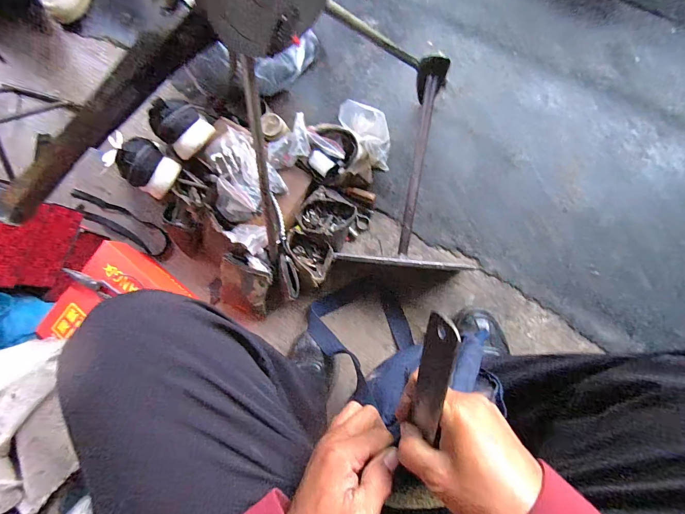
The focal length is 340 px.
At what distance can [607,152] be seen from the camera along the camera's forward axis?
2.086 feet

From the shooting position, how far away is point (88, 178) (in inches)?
31.20

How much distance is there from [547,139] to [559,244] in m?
0.20

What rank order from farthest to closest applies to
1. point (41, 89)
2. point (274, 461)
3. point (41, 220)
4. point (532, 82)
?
point (41, 89) > point (532, 82) > point (41, 220) > point (274, 461)

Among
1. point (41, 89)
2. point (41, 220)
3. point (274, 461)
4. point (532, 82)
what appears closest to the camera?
point (274, 461)

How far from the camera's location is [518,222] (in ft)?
2.16

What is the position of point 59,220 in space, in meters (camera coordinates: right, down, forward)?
(-0.530, -0.068, 0.638)

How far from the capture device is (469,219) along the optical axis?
0.68 metres

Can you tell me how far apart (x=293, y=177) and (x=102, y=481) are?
509mm

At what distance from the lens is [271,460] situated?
0.32 m

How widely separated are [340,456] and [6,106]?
1.07m

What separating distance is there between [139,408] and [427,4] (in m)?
0.88

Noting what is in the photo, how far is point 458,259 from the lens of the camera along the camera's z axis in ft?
2.22

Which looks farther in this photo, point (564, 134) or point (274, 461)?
point (564, 134)

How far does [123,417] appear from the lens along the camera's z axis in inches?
11.26

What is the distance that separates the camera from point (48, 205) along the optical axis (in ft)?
2.01

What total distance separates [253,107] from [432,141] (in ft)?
1.32

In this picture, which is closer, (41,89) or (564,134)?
(564,134)

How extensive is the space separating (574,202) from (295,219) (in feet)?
1.73

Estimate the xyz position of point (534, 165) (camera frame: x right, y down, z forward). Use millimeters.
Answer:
(369, -175, 660)

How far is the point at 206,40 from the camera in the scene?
0.33 metres

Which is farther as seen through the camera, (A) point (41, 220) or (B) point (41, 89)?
(B) point (41, 89)

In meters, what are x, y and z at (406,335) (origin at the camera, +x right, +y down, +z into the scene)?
(0.124, 0.152, 0.664)
